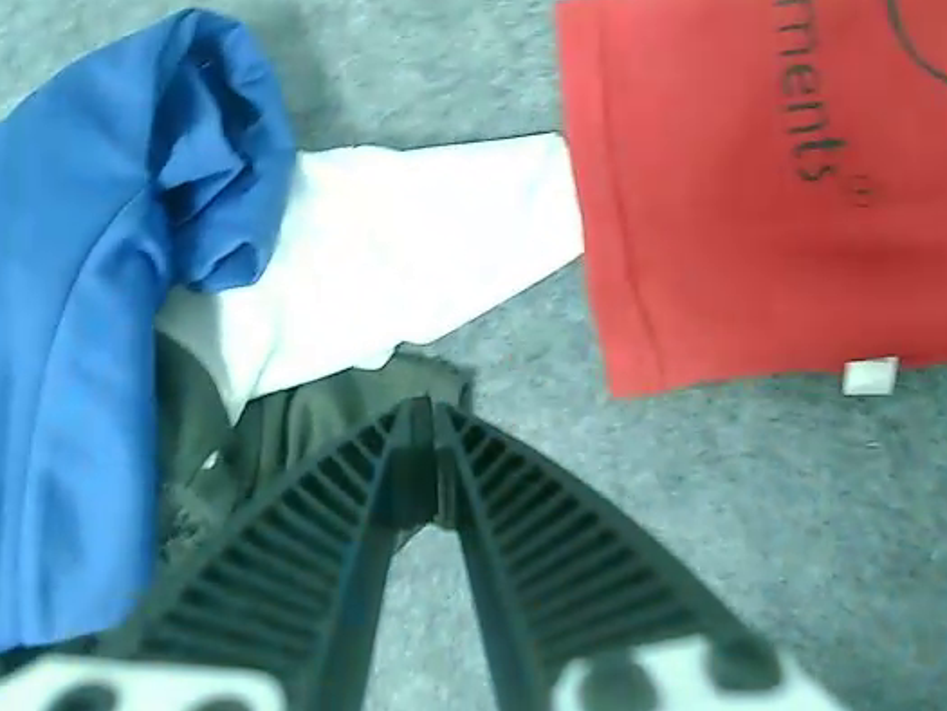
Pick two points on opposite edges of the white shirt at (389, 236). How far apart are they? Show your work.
Actual size ~ 15.3 cm
Edge pixels: (170, 336), (568, 156)
Size in the image = sqrt((568 - 170)**2 + (336 - 156)**2) = 437 px
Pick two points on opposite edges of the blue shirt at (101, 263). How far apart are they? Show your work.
Actual size ~ 17.7 cm
Edge pixels: (101, 49), (101, 628)
Size in the image = 628 - 49 = 579 px
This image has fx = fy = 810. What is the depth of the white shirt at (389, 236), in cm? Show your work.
Depth = focal length * actual size / size in the image = 810 * 15.3 / 437 = 28.4 cm
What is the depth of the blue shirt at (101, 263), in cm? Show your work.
Depth = focal length * actual size / size in the image = 810 * 17.7 / 579 = 24.8 cm
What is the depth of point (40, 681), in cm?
7.1
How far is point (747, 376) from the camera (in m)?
0.278
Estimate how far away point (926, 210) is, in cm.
27.6
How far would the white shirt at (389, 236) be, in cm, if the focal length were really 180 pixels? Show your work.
Depth = focal length * actual size / size in the image = 180 * 15.3 / 437 = 6.3 cm
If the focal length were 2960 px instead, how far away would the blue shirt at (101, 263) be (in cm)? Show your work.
Depth = focal length * actual size / size in the image = 2960 * 17.7 / 579 = 90.5 cm
